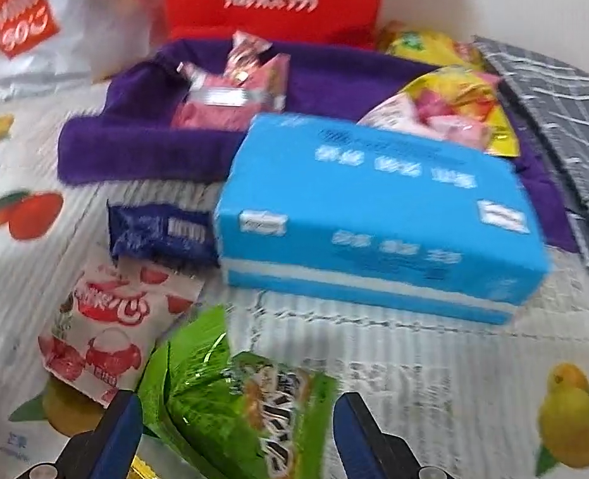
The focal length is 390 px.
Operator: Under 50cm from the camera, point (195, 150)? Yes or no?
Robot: yes
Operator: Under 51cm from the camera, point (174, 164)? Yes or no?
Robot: yes
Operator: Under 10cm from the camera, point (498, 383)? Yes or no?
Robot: no
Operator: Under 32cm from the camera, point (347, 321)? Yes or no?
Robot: yes
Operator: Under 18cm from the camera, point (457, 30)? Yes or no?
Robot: no
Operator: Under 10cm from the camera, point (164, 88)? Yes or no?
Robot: no
